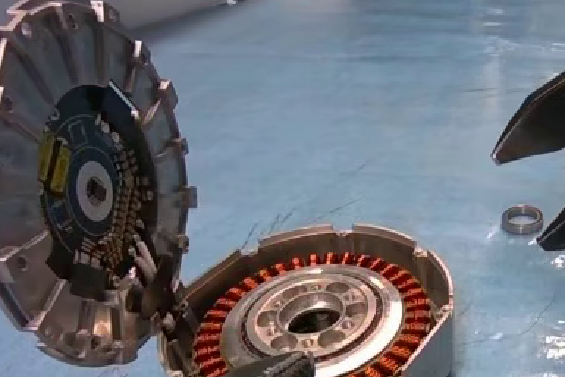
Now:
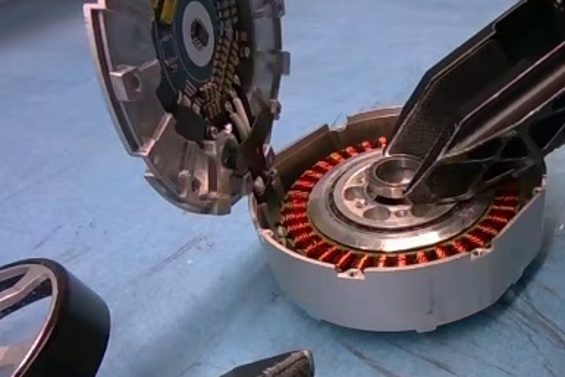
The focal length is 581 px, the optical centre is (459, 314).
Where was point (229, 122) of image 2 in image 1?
[133, 266]
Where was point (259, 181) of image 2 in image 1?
[168, 318]
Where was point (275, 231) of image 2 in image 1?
[186, 369]
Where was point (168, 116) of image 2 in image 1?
[61, 282]
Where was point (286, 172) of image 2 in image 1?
[199, 302]
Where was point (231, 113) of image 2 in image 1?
[135, 257]
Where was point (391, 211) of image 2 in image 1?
[298, 340]
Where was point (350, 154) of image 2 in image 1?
[263, 278]
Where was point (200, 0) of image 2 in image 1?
[95, 159]
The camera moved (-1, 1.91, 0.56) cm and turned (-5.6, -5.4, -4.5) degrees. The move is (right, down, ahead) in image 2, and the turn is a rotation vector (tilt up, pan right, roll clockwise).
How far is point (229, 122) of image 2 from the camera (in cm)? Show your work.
Match in image 1: (133, 266)
Lens distortion: small
Corrected for the turn = (133, 266) rotated by (5.6, 5.4, 4.5) degrees = (204, 189)
Shift in y = 189 - 122 = 67 px
Pixels from centre = 189 - 314 = -125 px
Depth = (focal length * move down - pixels from centre * move ahead) / shift = (581 * 1.91 - (-125) * 0.56) / 67 = (1109.71 - (-70)) / 67 = 1179.71 / 67 = 17.6 cm
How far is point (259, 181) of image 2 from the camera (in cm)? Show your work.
Match in image 1: (168, 318)
Lens distortion: small
Corrected for the turn = (168, 318) rotated by (5.6, 5.4, 4.5) degrees = (235, 242)
Shift in y = 242 - 181 = 61 px
Pixels from centre = 242 - 314 = -72 px
Depth = (focal length * move down - pixels from centre * move ahead) / shift = (581 * 1.91 - (-72) * 0.56) / 61 = (1109.71 - (-40.32)) / 61 = 1150.03 / 61 = 18.9 cm
